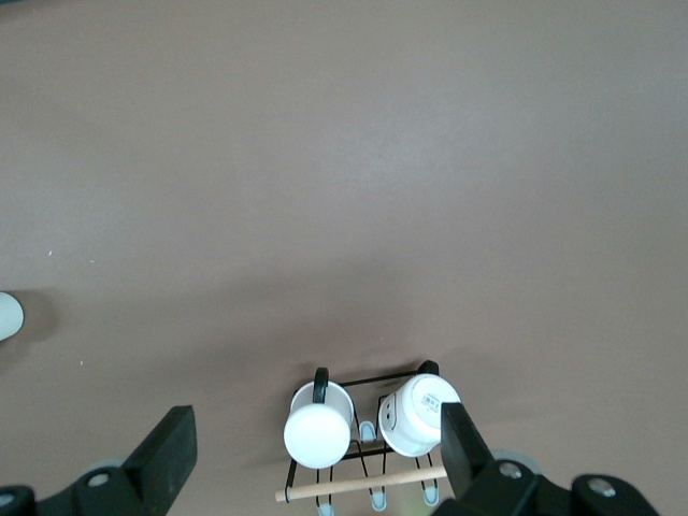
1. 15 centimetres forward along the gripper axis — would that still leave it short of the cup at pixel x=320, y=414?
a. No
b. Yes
b
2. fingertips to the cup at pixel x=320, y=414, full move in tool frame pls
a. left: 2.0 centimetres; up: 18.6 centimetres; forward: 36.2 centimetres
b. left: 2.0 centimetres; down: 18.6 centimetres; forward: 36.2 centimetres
b
